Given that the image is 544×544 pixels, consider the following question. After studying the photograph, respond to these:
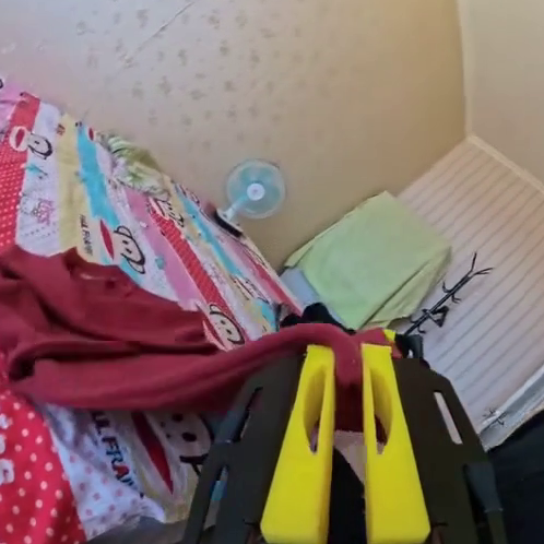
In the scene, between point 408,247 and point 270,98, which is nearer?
point 270,98

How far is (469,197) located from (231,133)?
2354 millimetres

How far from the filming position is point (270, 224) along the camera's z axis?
255.1 centimetres

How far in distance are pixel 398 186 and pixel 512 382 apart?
2.256m

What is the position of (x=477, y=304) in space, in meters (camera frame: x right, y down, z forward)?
(1.840, 0.216, 2.357)

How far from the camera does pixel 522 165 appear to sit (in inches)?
96.03

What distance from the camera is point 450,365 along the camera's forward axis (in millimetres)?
2333

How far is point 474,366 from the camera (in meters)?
2.218

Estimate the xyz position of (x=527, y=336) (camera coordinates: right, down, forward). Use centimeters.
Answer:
(222.2, 46.5, 203.7)

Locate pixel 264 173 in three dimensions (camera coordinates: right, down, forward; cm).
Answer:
(-5.9, -58.6, 184.3)

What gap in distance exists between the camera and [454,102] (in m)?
2.461

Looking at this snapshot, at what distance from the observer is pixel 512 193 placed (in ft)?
8.193

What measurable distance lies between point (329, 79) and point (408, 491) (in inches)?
90.33

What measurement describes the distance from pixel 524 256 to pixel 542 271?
8.85 inches

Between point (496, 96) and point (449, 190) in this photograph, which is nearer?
point (496, 96)

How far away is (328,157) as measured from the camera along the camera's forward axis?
236.0 centimetres

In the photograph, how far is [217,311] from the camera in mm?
1000

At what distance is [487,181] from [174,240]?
305.3 centimetres

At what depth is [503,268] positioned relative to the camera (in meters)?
2.327

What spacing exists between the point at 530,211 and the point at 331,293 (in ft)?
7.178

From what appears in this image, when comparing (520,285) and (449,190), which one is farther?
(449,190)
